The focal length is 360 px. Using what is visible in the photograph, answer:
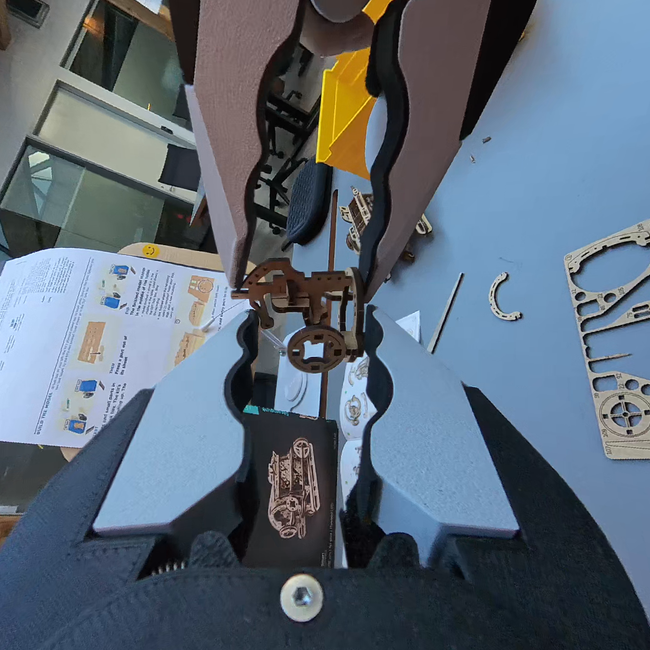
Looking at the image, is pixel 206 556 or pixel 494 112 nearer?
pixel 206 556

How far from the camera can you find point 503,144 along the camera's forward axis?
41.4 cm

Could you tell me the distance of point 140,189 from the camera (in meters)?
4.684

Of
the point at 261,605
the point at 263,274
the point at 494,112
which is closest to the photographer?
the point at 261,605

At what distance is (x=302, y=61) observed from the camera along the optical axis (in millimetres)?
4038

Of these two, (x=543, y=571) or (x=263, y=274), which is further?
(x=263, y=274)

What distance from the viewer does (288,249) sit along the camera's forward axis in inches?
121.40

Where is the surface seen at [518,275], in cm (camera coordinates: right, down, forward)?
(18.3, -4.5, 35.5)

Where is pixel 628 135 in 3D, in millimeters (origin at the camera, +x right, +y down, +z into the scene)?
(242, -150, 308)

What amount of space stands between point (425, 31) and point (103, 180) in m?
5.400

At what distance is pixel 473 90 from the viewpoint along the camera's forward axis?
0.374 feet

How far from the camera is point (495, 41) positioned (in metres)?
0.110

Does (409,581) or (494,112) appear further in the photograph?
(494,112)

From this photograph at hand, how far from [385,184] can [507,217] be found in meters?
0.315

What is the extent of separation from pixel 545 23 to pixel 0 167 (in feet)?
16.724

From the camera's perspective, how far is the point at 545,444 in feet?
0.959

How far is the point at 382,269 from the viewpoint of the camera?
141 millimetres

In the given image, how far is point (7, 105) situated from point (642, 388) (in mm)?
5808

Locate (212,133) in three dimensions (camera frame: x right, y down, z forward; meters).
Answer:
(-0.033, -0.056, 0.109)

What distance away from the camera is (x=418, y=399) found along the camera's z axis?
8.9cm

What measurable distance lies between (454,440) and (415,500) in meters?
0.019

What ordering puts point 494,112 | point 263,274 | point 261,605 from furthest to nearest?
point 494,112 → point 263,274 → point 261,605

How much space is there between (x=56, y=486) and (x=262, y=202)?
3.997 meters
